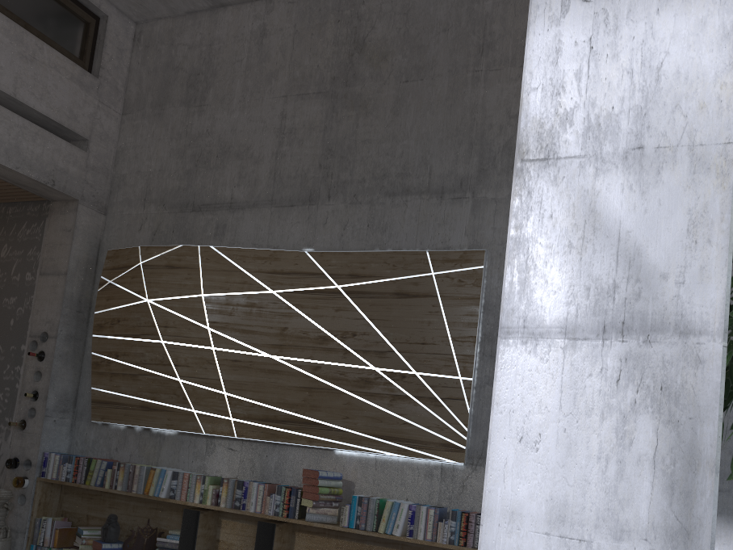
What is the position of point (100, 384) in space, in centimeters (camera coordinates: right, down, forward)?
(-230, 95, 610)

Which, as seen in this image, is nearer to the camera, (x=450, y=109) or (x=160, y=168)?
(x=450, y=109)

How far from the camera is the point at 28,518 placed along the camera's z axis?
230 inches

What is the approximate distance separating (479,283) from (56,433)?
12.9 feet

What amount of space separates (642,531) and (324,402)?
13.7 ft

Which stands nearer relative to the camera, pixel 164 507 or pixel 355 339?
pixel 355 339

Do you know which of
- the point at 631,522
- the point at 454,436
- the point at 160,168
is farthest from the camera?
the point at 160,168

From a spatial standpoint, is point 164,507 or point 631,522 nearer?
point 631,522

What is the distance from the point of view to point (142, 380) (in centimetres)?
586

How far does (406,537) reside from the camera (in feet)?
14.7

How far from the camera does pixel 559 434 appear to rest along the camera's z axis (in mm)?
1279

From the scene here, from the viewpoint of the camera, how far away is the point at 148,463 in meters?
5.86

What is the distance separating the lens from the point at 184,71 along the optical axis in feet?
22.3

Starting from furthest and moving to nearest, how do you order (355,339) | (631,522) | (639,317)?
(355,339) → (639,317) → (631,522)

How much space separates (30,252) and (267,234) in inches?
92.4

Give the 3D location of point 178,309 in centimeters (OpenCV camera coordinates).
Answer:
(-151, 28, 575)

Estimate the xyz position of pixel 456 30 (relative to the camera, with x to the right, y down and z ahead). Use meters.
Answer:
(0.69, -1.84, 5.69)

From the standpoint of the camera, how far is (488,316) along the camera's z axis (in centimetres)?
495

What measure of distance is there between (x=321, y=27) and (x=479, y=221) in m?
2.29

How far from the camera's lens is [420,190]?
5.45 m

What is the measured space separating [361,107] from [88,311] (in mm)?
3066

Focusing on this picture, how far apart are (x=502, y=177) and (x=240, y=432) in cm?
276

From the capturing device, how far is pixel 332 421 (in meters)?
5.15
